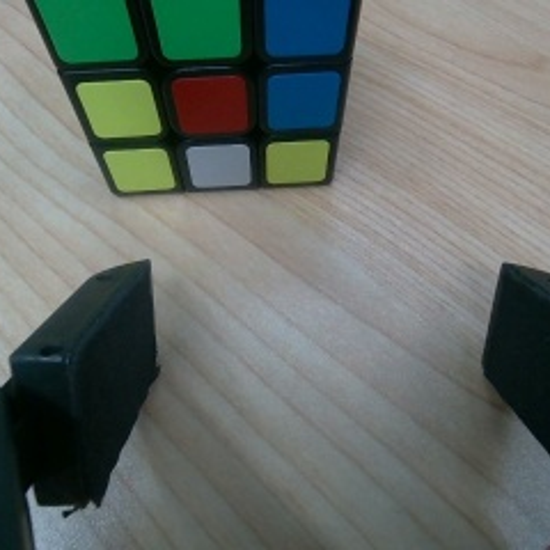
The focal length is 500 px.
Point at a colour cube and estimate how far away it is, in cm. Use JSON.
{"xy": [205, 88], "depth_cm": 8.7}
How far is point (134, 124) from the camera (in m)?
0.093
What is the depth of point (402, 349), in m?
0.106
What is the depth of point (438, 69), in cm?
14.7
